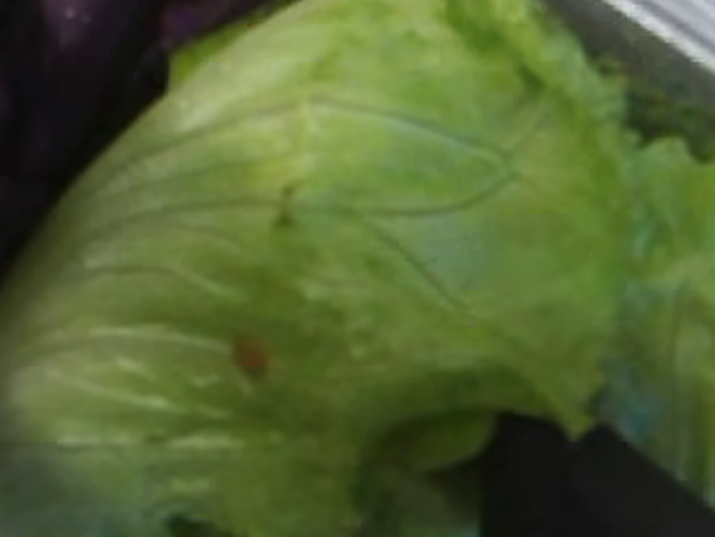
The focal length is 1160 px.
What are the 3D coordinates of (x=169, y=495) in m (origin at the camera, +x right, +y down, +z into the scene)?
(-0.017, 0.020, 0.107)

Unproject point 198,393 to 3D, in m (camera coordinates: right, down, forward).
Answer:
(-0.014, 0.011, 0.104)

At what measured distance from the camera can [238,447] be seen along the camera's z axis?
0.346 feet

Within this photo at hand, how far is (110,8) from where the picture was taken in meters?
0.106

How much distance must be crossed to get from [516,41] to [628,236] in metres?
0.019

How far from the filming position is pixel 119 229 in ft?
0.337

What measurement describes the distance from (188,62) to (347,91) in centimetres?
1.8

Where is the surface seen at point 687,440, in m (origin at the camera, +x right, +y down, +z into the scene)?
(0.028, 0.014, 0.106)

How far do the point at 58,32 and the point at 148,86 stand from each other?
0.011m

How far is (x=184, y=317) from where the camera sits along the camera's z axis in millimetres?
102

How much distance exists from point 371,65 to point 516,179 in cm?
1.6

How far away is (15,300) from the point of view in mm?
106

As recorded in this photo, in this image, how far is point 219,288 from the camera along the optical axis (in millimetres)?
101

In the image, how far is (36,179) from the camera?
0.108 m

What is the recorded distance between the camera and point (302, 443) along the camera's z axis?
105 mm

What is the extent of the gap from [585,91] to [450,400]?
0.095 feet

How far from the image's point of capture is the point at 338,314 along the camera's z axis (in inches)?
3.95
